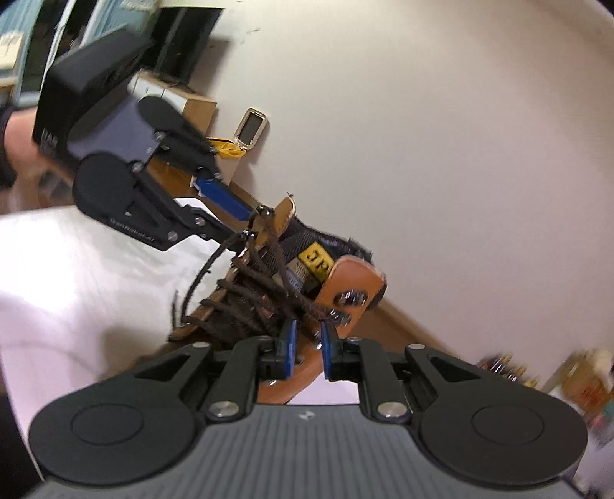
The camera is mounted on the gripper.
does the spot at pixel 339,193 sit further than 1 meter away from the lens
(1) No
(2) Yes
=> 2
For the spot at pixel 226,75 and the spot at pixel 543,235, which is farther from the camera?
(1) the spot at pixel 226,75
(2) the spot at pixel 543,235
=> 1
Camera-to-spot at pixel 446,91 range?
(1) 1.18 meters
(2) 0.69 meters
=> 1
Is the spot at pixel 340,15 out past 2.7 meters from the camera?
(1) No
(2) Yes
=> 1
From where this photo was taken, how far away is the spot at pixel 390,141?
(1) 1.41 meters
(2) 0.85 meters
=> 1
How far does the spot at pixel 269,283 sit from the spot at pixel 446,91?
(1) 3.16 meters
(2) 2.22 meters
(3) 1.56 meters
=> 3
